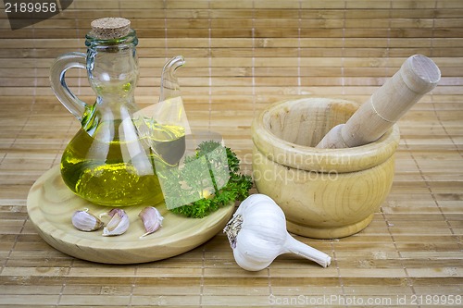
please estimate depth for the curly parsley sprig
In inches, please. Answer in JSON.
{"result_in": 38.9}

Give the depth of the wooden mortar relative to the camera. In inches, please. Answer in JSON.
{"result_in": 36.2}

Range to the cork stopper (inches)? Answer in JSON.
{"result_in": 36.5}

what is distance of the wooden pestle to the camera
In inches, please. Answer in JSON.
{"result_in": 36.2}

Which is further off, the surface at <328, 41> or the pink garlic clove at <151, 219>? Answer in JSON.
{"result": "surface at <328, 41>"}

